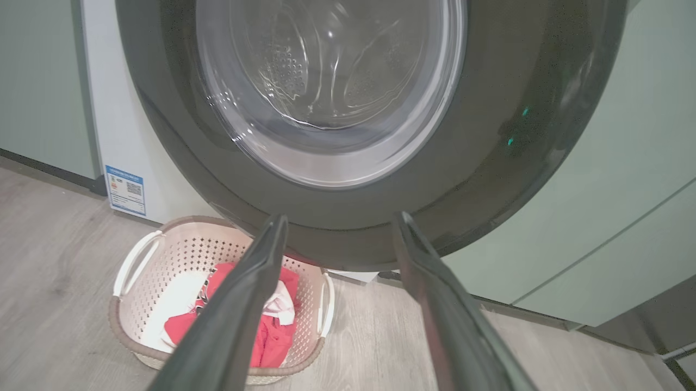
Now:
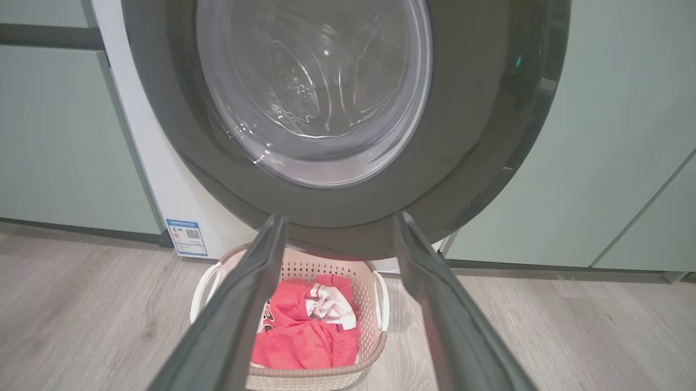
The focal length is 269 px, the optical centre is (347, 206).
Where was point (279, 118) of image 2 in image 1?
[268, 93]
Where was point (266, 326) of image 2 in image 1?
[198, 307]
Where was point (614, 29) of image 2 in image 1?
[599, 110]
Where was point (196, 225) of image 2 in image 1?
[140, 180]
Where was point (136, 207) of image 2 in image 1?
[71, 142]
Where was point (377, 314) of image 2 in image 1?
[319, 316]
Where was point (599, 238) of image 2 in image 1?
[526, 283]
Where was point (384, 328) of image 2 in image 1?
[324, 332]
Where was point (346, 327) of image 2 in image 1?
[282, 322]
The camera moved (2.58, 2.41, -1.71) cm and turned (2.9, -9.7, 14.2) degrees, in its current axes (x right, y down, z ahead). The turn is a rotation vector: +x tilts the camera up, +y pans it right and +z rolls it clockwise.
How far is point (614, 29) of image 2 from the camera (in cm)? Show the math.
In image 1: (599, 110)
Lens distortion: too large to triangulate
Estimated depth ≈ 36.3 cm
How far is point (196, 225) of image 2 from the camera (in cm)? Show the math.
In image 1: (140, 180)
Lens distortion: small
Corrected for the turn = (140, 180) rotated by (-2.9, 9.7, -14.2) degrees = (206, 237)
Parallax in y = 237 − 225 = 12 px
Pixels from centre = 237 − 206 = 31 px
Depth = (focal length × move down − pixels from centre × move ahead) / parallax = (269 × 2.41 − 31 × (-1.71)) / 12 = (648.29 − (-53.01)) / 12 = 701.3 / 12 = 58.4 cm
